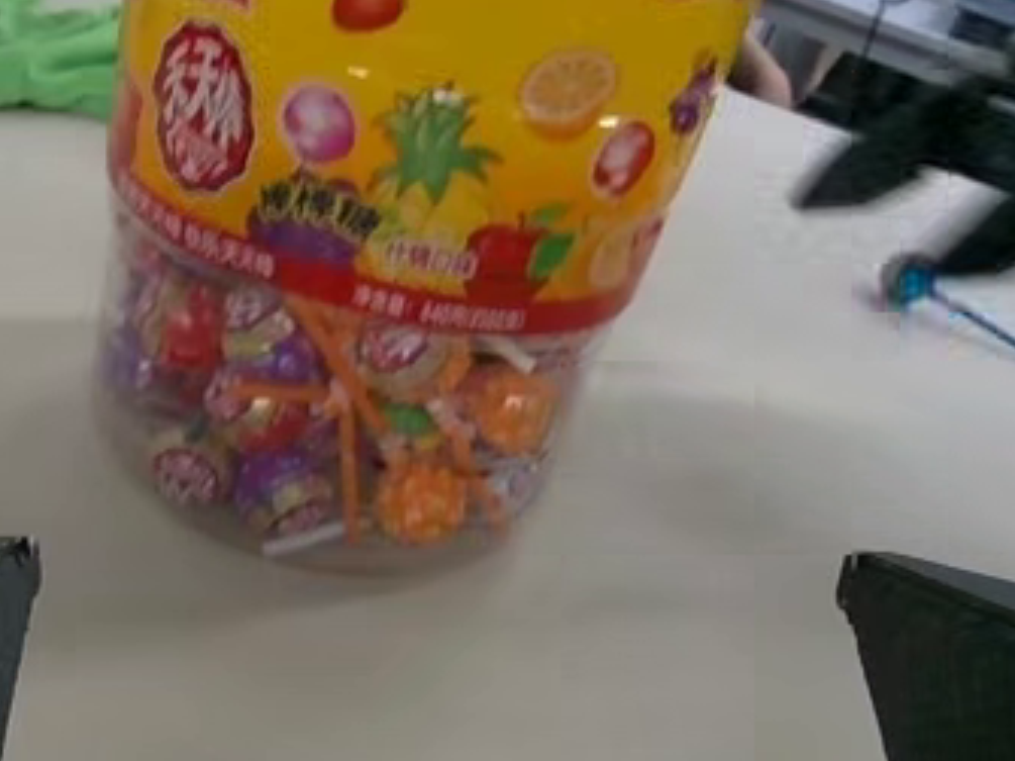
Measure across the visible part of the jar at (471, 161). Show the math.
Physical size ≈ 12.4 cm
Endpoints: (114, 125), (681, 183)
Size in the image = √((681 − 114)² + (183 − 125)²) = 570 px
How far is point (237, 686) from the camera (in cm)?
25.9
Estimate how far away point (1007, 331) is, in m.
0.54
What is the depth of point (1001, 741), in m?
0.08
